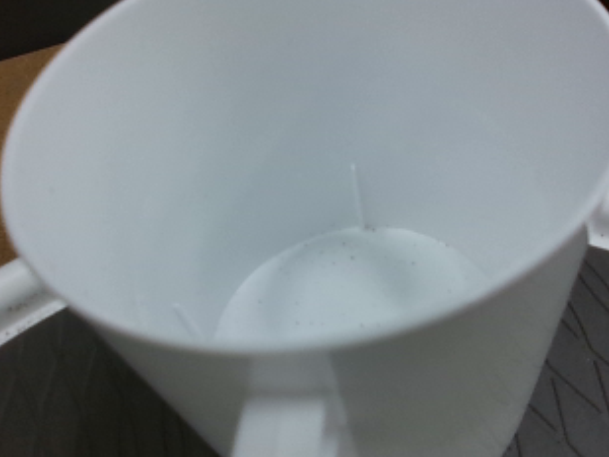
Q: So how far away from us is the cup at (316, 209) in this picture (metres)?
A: It's about 0.125 metres away.
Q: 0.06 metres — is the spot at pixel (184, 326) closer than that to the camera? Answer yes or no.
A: No
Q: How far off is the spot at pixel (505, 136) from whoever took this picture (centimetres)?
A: Maybe 9.2 centimetres.
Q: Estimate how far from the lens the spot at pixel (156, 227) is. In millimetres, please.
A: Looks like 102 millimetres.
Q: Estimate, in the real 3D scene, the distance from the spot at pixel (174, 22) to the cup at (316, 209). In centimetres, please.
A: 4.9 centimetres
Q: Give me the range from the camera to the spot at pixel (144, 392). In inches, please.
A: About 5.2 inches.
